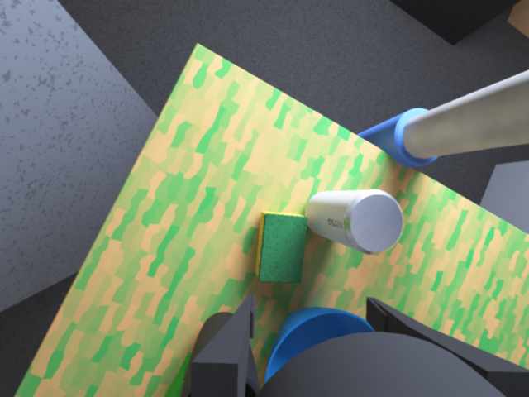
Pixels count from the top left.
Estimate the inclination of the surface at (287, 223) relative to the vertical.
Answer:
90°
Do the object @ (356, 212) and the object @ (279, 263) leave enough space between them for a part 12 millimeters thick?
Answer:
no
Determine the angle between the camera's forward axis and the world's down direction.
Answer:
10°
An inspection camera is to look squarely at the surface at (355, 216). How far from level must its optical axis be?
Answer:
88°
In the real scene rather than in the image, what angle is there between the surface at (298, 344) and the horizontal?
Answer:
0°
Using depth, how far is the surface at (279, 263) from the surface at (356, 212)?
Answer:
126 millimeters
